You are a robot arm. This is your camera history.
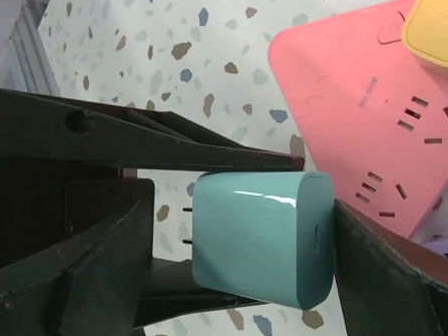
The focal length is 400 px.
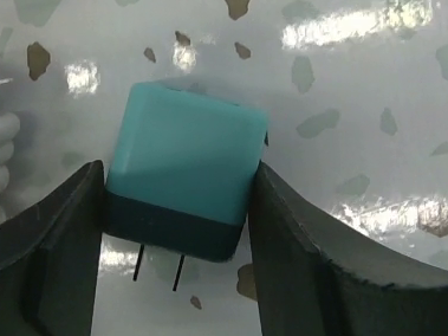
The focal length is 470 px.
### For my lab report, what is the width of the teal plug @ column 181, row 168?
Around 3.9 centimeters, I'd say.

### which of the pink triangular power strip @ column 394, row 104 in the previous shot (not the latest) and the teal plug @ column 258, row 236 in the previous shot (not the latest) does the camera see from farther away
The pink triangular power strip, it's more distant.

